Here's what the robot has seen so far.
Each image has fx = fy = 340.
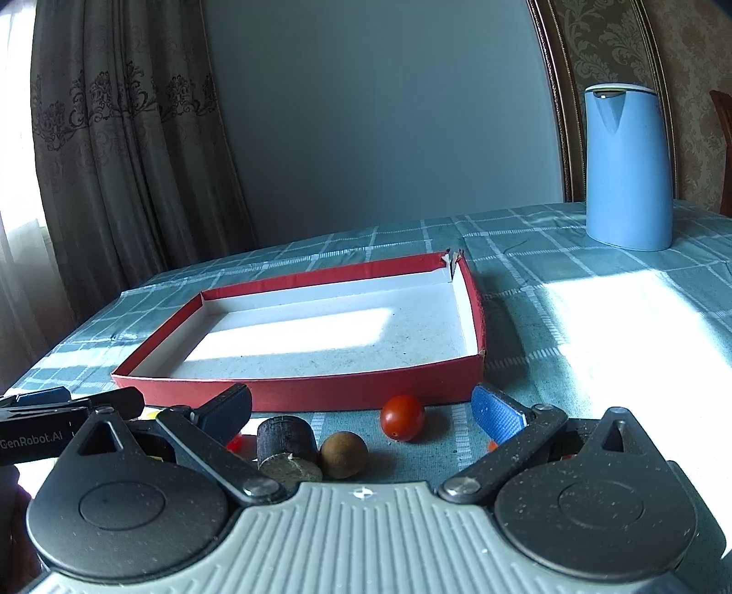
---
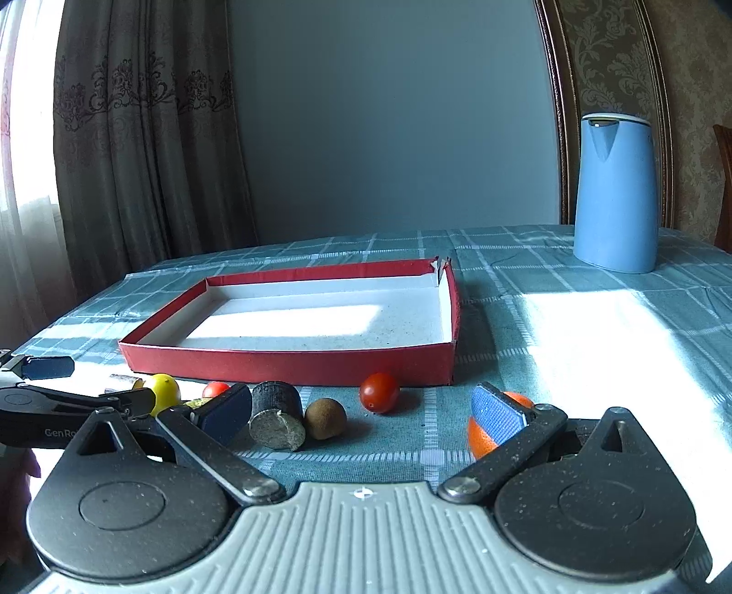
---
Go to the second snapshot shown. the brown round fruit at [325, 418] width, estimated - 25 millimetres.
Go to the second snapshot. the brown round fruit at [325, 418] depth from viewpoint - 193 millimetres.
